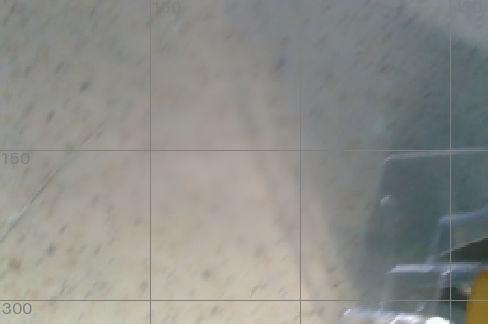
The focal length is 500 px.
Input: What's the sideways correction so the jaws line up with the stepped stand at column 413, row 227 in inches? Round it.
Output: 4 right
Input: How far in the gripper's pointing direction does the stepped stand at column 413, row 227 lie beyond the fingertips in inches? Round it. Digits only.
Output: 5
